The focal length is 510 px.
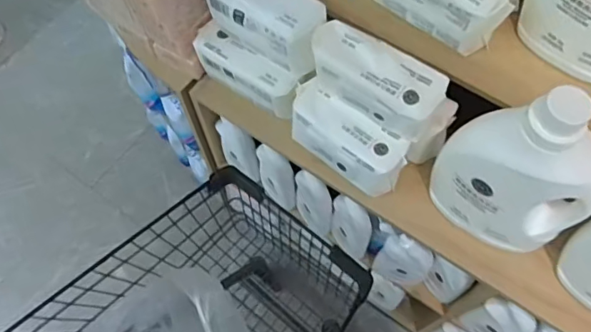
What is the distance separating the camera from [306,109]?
775 mm

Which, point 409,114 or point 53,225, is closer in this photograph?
point 409,114

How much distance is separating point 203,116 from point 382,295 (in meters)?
0.61

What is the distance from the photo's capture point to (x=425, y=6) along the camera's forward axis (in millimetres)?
746

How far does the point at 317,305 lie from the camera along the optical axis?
3.337 feet

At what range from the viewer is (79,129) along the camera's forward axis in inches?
66.16

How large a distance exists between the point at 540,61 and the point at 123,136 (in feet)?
4.13

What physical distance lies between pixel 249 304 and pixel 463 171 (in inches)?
20.79

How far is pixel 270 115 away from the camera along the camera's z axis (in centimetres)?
86.7

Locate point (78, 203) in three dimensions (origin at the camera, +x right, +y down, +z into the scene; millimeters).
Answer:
(-674, 114, 1596)

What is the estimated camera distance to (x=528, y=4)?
74.1 centimetres

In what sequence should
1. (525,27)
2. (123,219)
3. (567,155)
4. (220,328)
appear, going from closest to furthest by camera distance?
(567,155)
(525,27)
(220,328)
(123,219)

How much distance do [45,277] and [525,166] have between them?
4.634 feet

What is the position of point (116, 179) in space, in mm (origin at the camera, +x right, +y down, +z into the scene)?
(-556, 41, 1593)

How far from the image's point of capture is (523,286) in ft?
2.50

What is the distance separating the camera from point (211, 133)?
3.398ft

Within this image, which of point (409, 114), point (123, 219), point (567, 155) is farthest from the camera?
point (123, 219)

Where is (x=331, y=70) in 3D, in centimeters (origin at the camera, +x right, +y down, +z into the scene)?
(4.9, -13.1, 69.6)

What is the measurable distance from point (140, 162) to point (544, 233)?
3.971 ft

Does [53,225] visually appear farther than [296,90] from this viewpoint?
Yes

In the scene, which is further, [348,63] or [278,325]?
[278,325]

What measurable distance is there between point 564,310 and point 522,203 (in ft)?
0.71

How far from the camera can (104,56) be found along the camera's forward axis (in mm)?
1765
